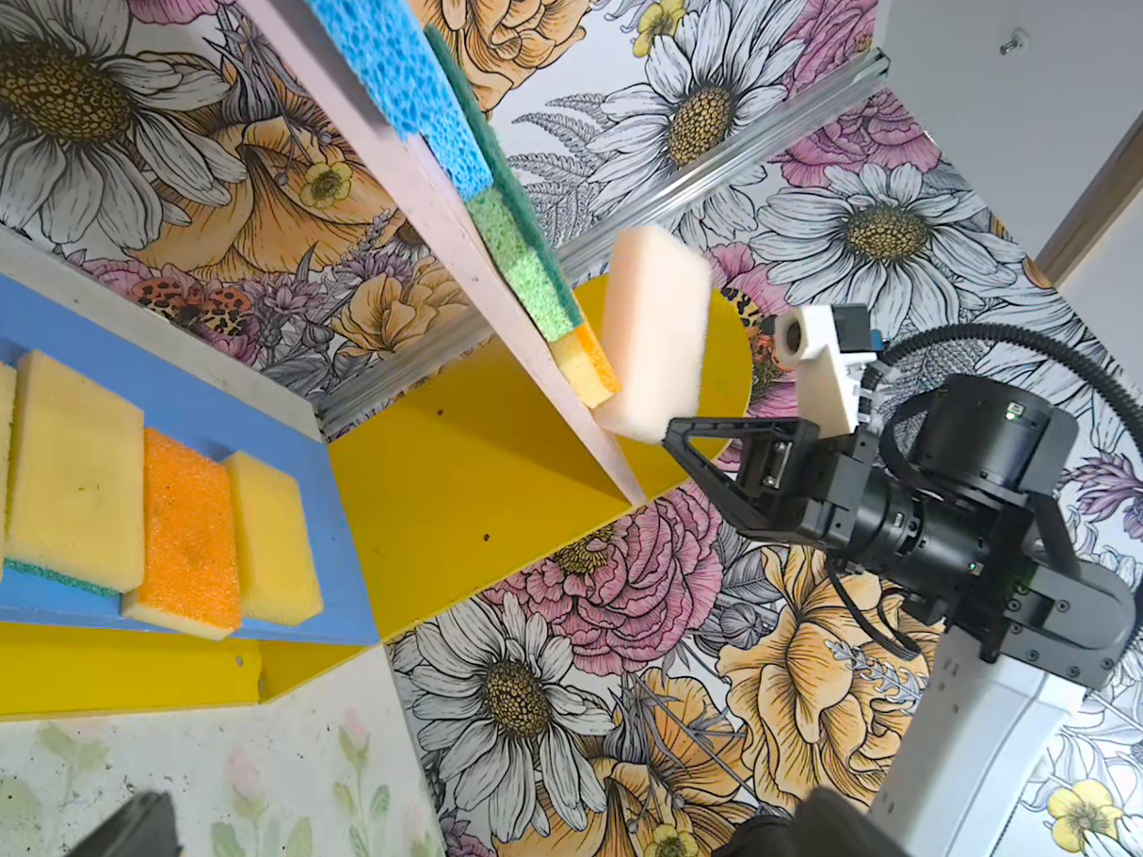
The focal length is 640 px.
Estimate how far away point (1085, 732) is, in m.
0.659
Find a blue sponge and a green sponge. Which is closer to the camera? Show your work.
Blue sponge: at (401, 83), depth ≈ 14.6 cm
Green sponge: at (502, 209), depth ≈ 23.8 cm
Comparison: 14.6 < 23.8
Closer: blue sponge
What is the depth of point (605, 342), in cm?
38.6
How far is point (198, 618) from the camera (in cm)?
37.1
